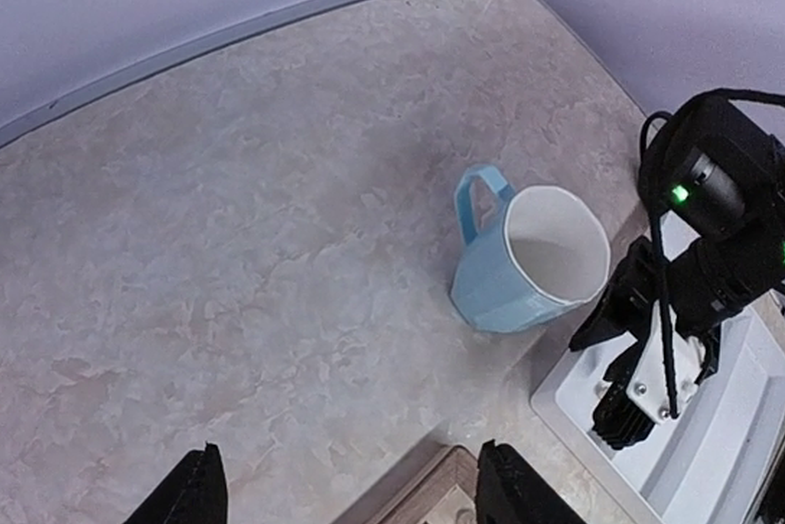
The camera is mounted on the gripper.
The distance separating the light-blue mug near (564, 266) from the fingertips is 30 cm.
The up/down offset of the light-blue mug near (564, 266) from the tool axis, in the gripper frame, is 9 cm down.
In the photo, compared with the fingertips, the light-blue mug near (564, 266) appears higher.
